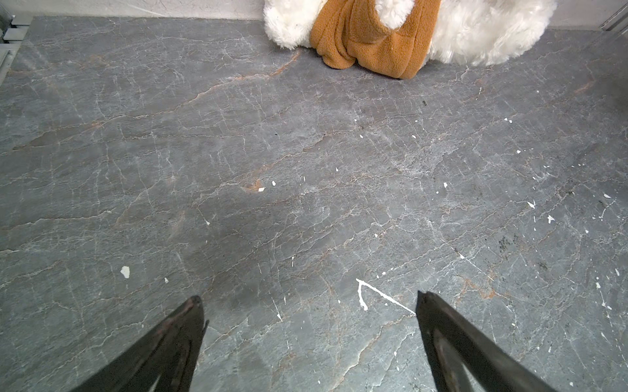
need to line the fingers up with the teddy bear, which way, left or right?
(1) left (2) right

(2) right

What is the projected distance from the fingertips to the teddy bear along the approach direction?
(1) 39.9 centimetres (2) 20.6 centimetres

(2) 20.6 centimetres

